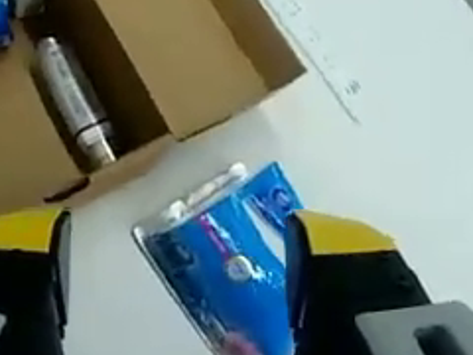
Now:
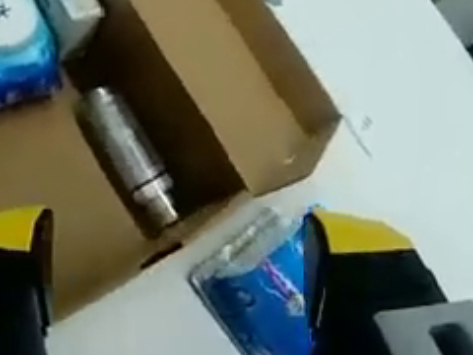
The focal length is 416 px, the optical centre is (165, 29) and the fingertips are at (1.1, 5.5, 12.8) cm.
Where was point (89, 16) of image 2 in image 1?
out of view
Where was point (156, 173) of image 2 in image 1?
[98, 118]
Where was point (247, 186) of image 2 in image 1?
[170, 129]
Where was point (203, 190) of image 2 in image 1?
[138, 134]
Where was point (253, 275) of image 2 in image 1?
[188, 227]
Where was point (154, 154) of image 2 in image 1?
[96, 101]
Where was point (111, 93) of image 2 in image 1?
[58, 44]
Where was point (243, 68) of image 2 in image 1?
[200, 21]
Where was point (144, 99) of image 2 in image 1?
[90, 50]
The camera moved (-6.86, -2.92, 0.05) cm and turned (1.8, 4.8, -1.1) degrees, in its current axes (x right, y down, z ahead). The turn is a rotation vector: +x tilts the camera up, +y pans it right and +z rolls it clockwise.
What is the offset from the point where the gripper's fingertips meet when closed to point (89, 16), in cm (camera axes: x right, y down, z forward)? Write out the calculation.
Same point in image 1: out of view, so can't triangulate
Estimated depth ≈ 29.8 cm
Right of the camera = (x - centre x) · depth / focal length = (89 - 165) · 29.8 / 416 = -5.4 cm
Down from the camera = (y - centre y) · depth / focal length = (16 - 29) · 29.8 / 416 = -0.9 cm
Offset = (right, down, depth) - fingertips = (-5.4, -0.9, 29.8) - (1.1, 5.5, 12.8) = (-6.5, -6.4, 17.0) cm
If I closed now, would that point be between the fingertips? no
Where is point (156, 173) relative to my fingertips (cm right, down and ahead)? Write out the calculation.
Same point in image 1: (98, 118)
Lens distortion: small
With the camera's turn undone = (98, 118) rotated by (-1.8, -4.8, 1.1) degrees = (59, 132)
Disparity in x = 59 - 156 = -97 px
Pixels from centre = 59 - 165 = -106 px
Depth = (focal length · move right - pixels from centre · move ahead) / disparity = (416 · (-6.86) - (-106) · 0.05) / (-97) = (-2853.76 - (-5.3)) / (-97) = -2848.46 / (-97) = 29.4 cm
Right of the camera ≈ -0.7 cm
Down from the camera ≈ 10.6 cm
Offset = (right, down, depth) - fingertips = (-0.7, 10.6, 29.4) - (1.1, 5.5, 12.8) = (-1.8, 5.1, 16.6) cm
If I closed now, would that point be between the fingertips? no
